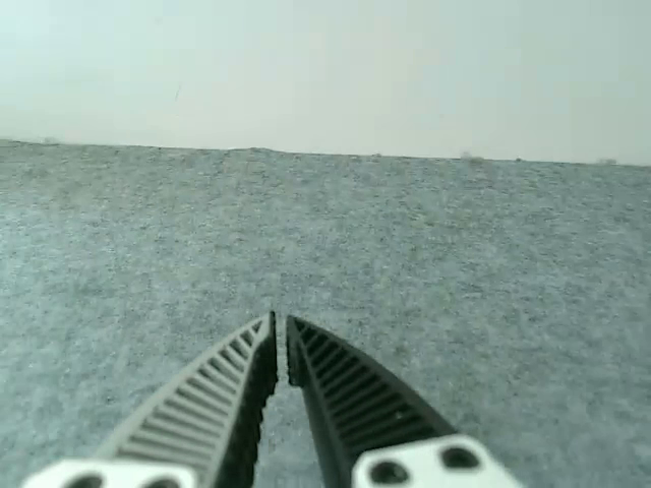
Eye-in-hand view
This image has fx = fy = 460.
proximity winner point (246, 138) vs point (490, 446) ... point (490, 446)
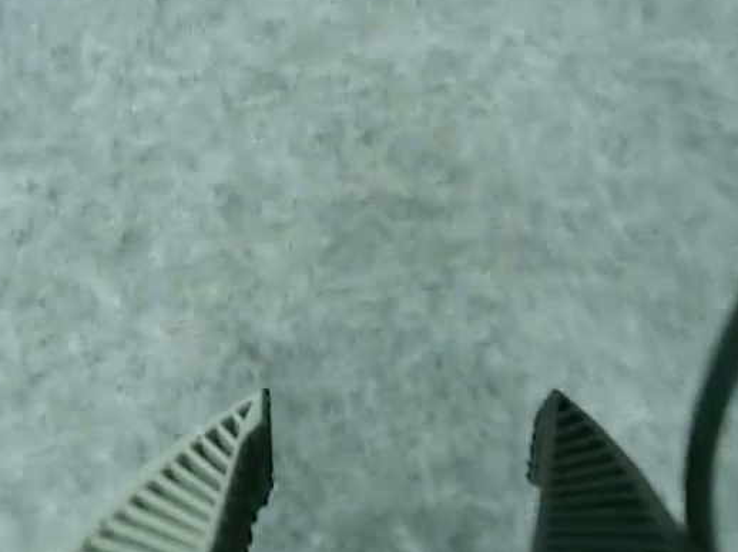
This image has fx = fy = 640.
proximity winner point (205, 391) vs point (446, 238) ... point (205, 391)
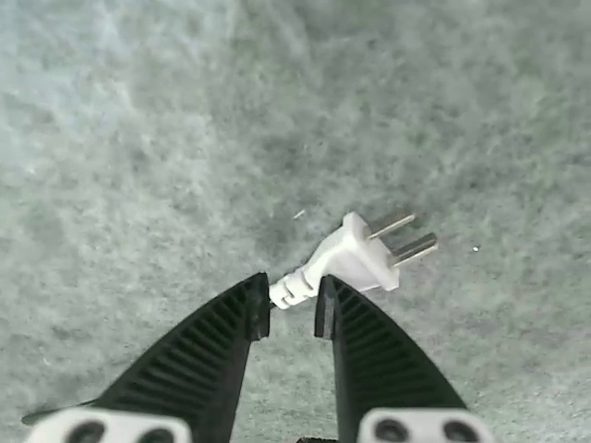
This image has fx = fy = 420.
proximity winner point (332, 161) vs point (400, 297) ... point (332, 161)
